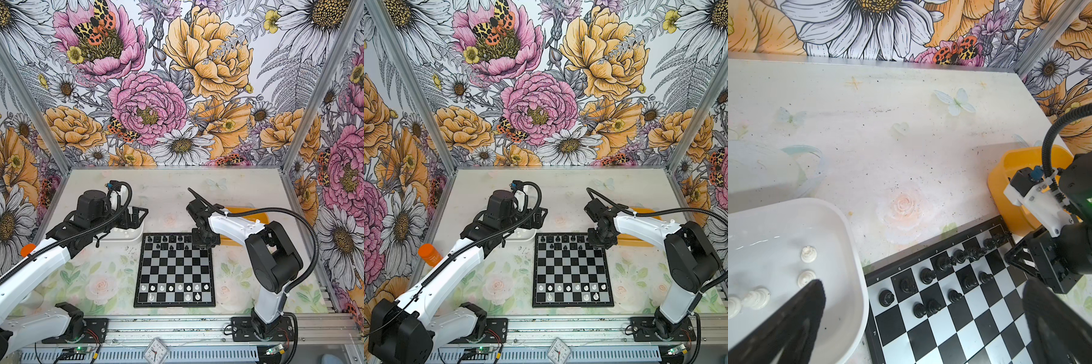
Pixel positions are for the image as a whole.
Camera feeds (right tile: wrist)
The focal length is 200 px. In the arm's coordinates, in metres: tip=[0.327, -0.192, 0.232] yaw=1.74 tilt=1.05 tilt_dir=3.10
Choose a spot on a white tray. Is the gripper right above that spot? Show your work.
White tray: pixel (843, 221)
Going straight down, the gripper lands at: (868, 304)
Gap right in the image ≈ -0.045 m
Gap up in the image ≈ 0.079 m
Image right, in the arm's axes = (cos(yaw), sin(yaw)) = (cos(1.74), sin(1.74)) = (-0.168, 0.986)
Image up, in the arm's axes = (-sin(yaw), cos(yaw)) = (-0.986, -0.168)
Move = gap right · image right + gap up · image up = -0.045 · (-0.168, 0.986) + 0.079 · (-0.986, -0.168) = (-0.070, -0.058) m
New position = tip + move = (0.327, -0.192) + (-0.070, -0.058) = (0.257, -0.250) m
Length of the move = √((-0.070)² + (-0.058)²) = 0.091 m
Lined up (within 0.02 m)? 0.091 ≥ 0.02, so no
